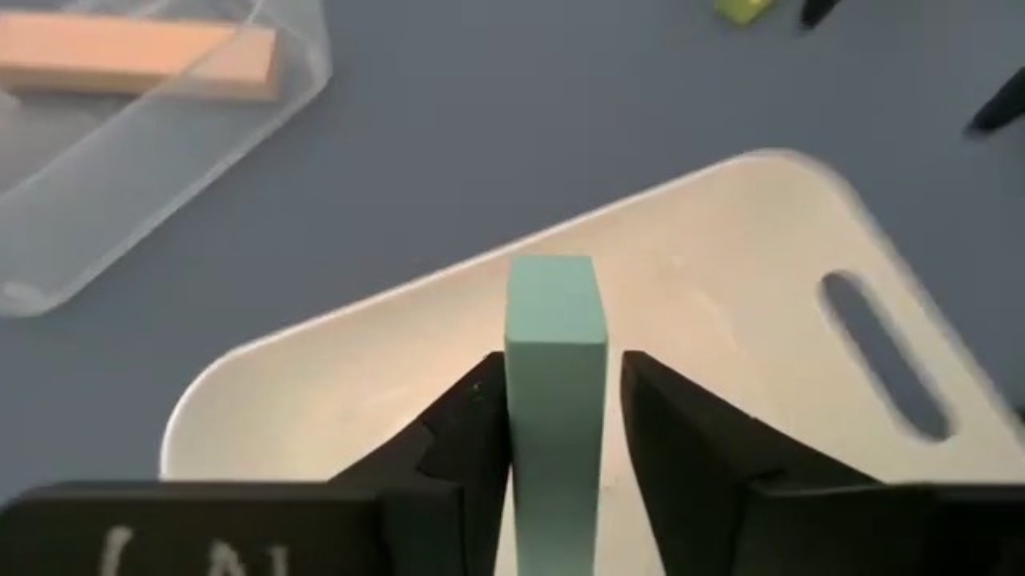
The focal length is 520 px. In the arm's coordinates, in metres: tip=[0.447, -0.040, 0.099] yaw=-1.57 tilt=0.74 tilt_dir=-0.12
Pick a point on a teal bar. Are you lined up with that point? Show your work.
Teal bar: at (551, 384)
Going straight down, the gripper lands at: (564, 383)
Error right in the picture ≈ -0.008 m
Error up in the picture ≈ -0.007 m
Picture right, in the arm's axes = (cos(yaw), sin(yaw)) = (cos(-1.57), sin(-1.57)) = (0.001, -1.000)
Picture up, in the arm's axes = (-sin(yaw), cos(yaw)) = (1.000, 0.001)
Move = error right × picture right + error up × picture up = -0.008 × (0.001, -1.000) + (-0.007) × (1.000, 0.001) = (-0.007, 0.008) m
Target = tip + move = (0.447, -0.040) + (-0.007, 0.008) = (0.440, -0.032) m
Distance to move = √((-0.007)² + 0.008²) = 0.011 m
Lined up (within 0.02 m)? 0.011 < 0.02, so yes
